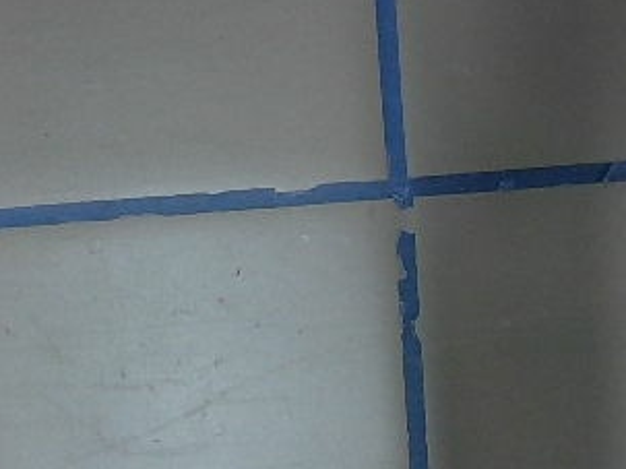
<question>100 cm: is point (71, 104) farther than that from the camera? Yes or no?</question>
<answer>No</answer>
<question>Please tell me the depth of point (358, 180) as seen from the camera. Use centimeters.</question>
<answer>48.4 cm</answer>
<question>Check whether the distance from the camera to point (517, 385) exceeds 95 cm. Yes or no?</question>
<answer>No</answer>
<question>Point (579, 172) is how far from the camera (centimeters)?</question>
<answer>48.0 cm</answer>
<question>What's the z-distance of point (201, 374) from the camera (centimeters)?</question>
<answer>49.8 cm</answer>
